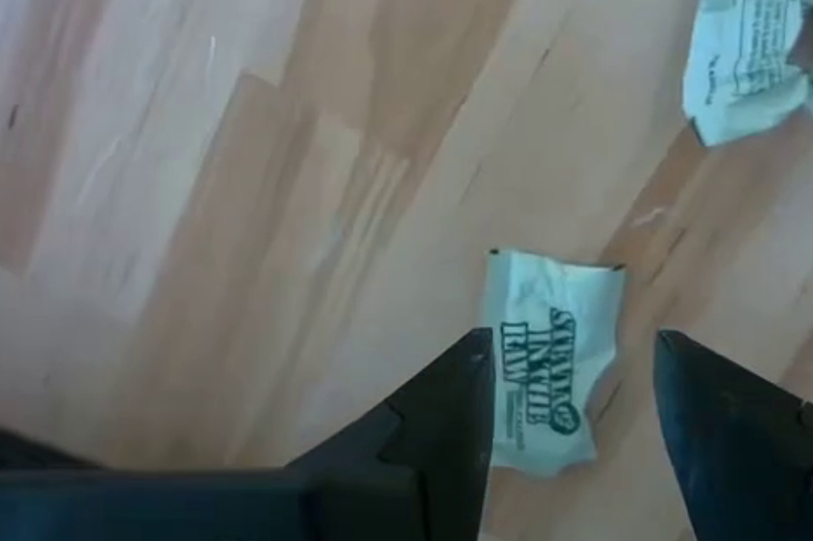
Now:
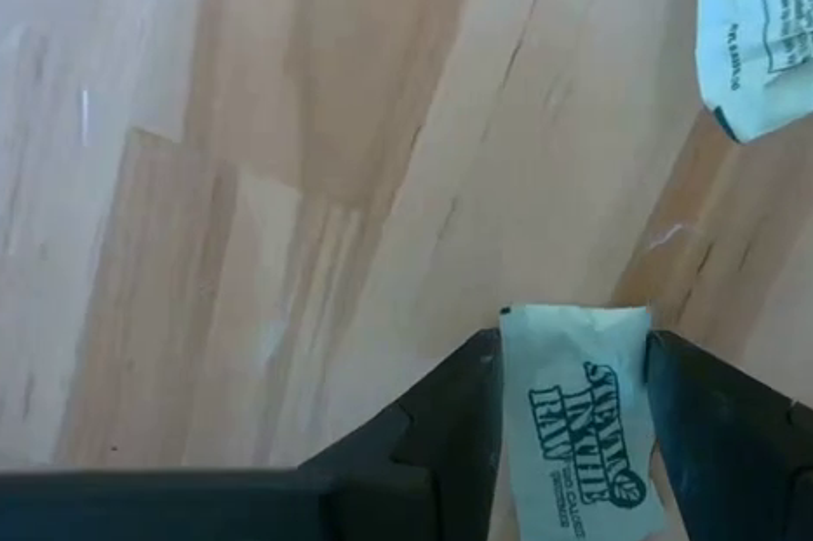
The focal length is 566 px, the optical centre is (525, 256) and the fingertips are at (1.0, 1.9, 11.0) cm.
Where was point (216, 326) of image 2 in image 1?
[281, 235]
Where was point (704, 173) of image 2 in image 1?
[683, 170]
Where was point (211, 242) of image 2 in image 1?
[288, 166]
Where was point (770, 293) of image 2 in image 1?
[726, 278]
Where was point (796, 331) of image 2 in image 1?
[743, 314]
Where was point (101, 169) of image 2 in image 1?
[215, 100]
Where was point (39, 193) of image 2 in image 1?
[164, 113]
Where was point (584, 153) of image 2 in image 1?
[590, 142]
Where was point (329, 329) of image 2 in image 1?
[370, 246]
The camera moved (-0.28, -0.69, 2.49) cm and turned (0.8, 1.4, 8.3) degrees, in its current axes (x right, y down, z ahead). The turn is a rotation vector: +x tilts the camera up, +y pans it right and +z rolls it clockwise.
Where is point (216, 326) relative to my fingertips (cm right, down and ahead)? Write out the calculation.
Same point in image 1: (281, 235)
Lens distortion: small
Without the rotation = (281, 235) rotated by (-0.8, -1.4, -8.3) degrees = (265, 280)
Shift in x = 265 − 216 = 49 px
Pixels from centre = 265 − 525 = -260 px
Depth = (focal length × move right − pixels from centre × move ahead) ÷ shift = (566 × (-0.28) − (-260) × 2.49) ÷ 49 = (-158.48 − (-647.4)) ÷ 49 = 488.92 ÷ 49 = 10.0 cm
Right of the camera = (x − centre x) × depth ÷ focal length = (216 − 525) × 10.0 ÷ 566 = -5.5 cm
Down from the camera = (y − centre y) × depth ÷ focal length = (326 − 256) × 10.0 ÷ 566 = 1.2 cm
From the fingertips = (right, down, depth) − fingertips = (-5.5, 1.2, 10.0) − (1.0, 1.9, 11.0) = (-6.5, -0.7, -1.0) cm
Is that point where the fingertips would close? no
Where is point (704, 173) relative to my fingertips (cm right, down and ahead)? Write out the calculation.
Same point in image 1: (683, 170)
Lens distortion: small
Without the rotation = (683, 170) rotated by (-0.8, -1.4, -8.3) degrees = (655, 158)
Shift in x = 655 − 704 = -49 px
Pixels from centre = 655 − 525 = 130 px
Depth = (focal length × move right − pixels from centre × move ahead) ÷ shift = (566 × (-0.28) − 130 × 2.49) ÷ (-49) = (-158.48 − 323.7) ÷ (-49) = -482.18 ÷ (-49) = 9.8 cm
Right of the camera = (x − centre x) × depth ÷ focal length = (704 − 525) × 9.8 ÷ 566 = 3.1 cm
Down from the camera = (y − centre y) × depth ÷ focal length = (173 − 256) × 9.8 ÷ 566 = -1.4 cm
From the fingertips = (right, down, depth) − fingertips = (3.1, -1.4, 9.8) − (1.0, 1.9, 11.0) = (2.1, -3.3, -1.2) cm
Is that point where the fingertips would close? no
